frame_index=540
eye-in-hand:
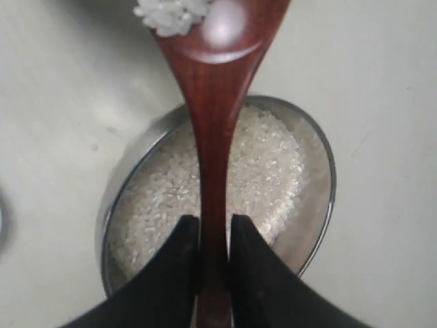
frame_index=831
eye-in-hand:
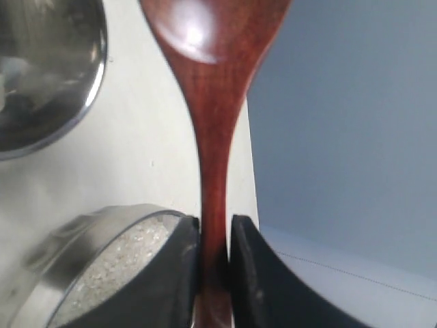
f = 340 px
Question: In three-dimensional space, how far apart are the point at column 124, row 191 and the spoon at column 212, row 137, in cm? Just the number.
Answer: 16.7

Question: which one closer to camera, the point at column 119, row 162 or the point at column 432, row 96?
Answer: point at column 119, row 162

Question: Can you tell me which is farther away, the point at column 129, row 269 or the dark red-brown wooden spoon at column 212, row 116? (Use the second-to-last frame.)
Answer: point at column 129, row 269

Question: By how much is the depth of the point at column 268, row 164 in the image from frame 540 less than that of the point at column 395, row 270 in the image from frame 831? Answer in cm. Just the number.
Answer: 62.8

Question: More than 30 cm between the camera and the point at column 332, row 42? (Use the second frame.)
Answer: Yes

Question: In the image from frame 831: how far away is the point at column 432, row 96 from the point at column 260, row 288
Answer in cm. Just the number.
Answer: 60.1

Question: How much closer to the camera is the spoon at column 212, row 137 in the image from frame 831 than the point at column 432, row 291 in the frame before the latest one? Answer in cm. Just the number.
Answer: 39.2

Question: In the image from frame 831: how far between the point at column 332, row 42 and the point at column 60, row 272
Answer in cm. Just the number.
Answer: 56.4

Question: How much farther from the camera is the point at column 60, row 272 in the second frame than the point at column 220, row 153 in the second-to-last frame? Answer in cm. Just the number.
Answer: 3.9

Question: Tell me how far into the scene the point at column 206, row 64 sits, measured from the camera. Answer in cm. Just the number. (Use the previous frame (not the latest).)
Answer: 8.7

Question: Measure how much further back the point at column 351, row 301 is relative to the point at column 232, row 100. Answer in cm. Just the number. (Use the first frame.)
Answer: 29.1

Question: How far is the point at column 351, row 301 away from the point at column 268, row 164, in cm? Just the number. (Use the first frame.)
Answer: 27.0

